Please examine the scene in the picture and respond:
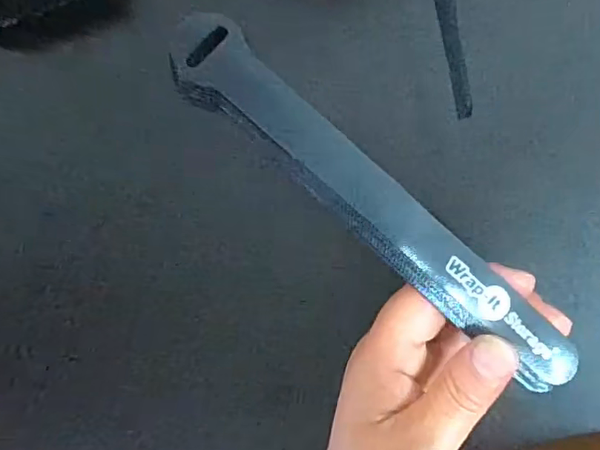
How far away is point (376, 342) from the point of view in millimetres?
233

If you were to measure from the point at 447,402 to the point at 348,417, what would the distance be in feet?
0.15

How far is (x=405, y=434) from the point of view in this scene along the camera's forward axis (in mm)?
218

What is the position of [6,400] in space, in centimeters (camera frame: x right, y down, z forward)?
(-16.9, 10.3, 35.3)

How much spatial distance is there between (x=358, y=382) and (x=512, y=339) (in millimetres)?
68

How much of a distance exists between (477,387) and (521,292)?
43 millimetres

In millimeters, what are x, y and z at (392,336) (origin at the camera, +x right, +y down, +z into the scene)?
(41, 48, 231)

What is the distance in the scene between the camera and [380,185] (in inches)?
8.34

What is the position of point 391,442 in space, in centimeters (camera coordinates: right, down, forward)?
(3.8, 8.8, 22.1)

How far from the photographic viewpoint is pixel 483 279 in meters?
0.21

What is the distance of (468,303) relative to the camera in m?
0.21

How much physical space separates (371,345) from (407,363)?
0.055 ft

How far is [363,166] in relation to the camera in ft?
0.70

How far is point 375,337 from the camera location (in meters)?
0.23

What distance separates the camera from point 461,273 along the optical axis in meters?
0.21

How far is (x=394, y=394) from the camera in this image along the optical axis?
8.96 inches

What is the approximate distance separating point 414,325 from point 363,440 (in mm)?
52
